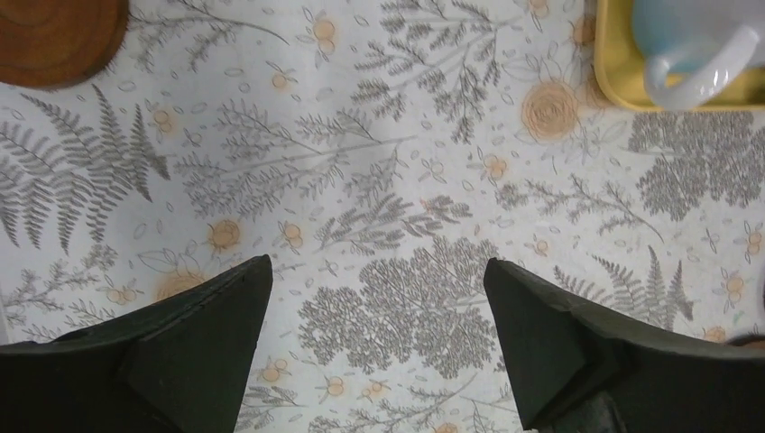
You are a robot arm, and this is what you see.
Does reaching the yellow tray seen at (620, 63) mean moving the hand left or right? Return JSON. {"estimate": "right"}
Q: lateral offset of the brown coaster seen at (62, 35) from the end effector's fingertips. In centimeters, please. Return JSON. Use signs: + is right. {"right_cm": -18.9}
Teleop check — nudging the hand 20 centimetres forward, would it still be short of the brown coaster seen at (62, 35)? Return JSON. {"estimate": false}
How far forward until the jaws are level with the yellow tray? In centimeters, please. Return JSON. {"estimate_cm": 16.2}
